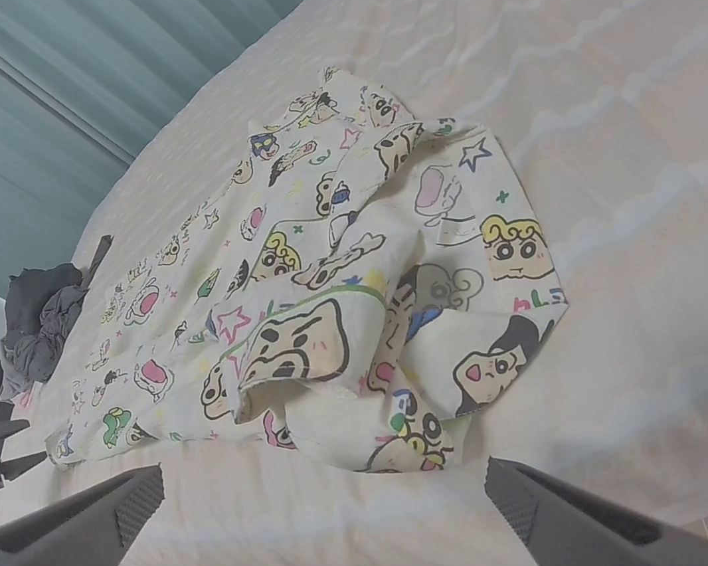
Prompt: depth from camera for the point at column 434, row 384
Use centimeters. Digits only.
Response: 13.7

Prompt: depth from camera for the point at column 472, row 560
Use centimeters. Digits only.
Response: 13.3

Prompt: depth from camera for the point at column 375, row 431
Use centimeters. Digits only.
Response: 11.9

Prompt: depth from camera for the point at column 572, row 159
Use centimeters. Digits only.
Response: 17.3

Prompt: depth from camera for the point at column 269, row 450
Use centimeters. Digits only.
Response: 18.7

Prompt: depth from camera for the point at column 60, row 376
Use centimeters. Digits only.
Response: 53.3

